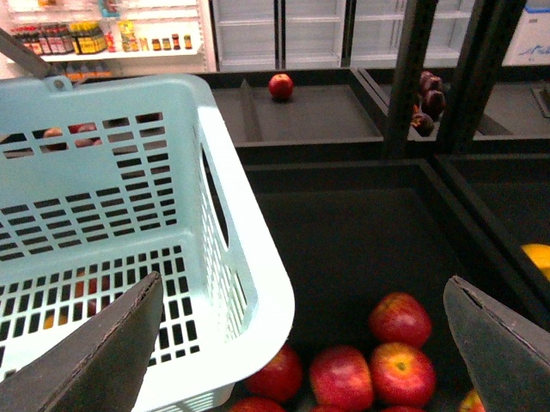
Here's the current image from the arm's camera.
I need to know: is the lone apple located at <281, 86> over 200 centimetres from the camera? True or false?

False

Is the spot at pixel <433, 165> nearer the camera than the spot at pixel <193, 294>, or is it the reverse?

The spot at pixel <193, 294>

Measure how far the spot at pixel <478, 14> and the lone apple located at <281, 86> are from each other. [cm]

57.1 centimetres

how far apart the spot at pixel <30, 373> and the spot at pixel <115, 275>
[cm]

36.3 centimetres

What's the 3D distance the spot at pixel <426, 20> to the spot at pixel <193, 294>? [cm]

65.6 centimetres

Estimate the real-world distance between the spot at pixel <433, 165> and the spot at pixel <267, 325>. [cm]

79.5 centimetres

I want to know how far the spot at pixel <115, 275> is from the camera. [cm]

39.4 centimetres

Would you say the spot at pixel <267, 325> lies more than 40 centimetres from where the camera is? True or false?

False

